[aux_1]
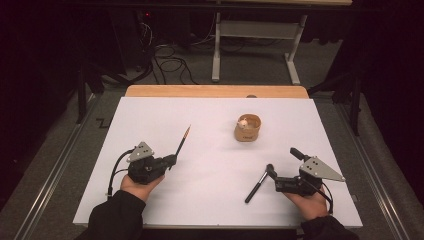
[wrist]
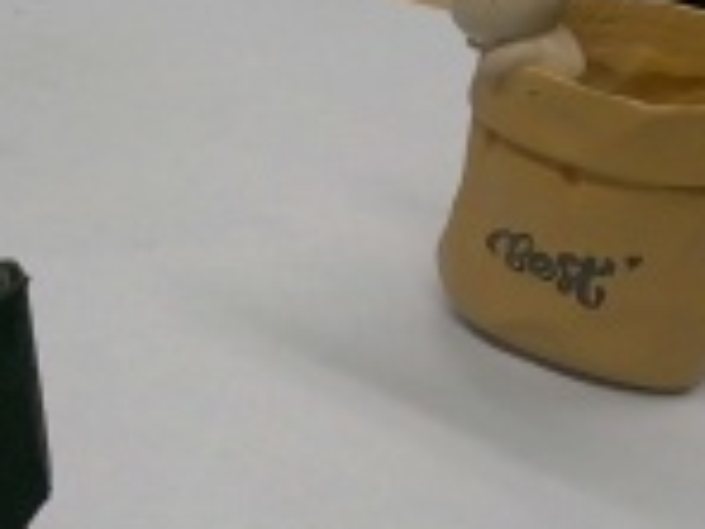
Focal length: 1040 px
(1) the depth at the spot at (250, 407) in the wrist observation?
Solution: about 9.9 inches
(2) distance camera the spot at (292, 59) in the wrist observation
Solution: about 17.7 inches
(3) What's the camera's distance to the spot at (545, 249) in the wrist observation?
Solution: about 9.4 inches
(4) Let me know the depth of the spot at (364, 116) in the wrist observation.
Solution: about 15.7 inches
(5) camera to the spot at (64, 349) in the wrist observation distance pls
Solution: about 10.8 inches
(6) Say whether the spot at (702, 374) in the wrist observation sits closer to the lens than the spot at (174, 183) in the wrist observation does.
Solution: yes
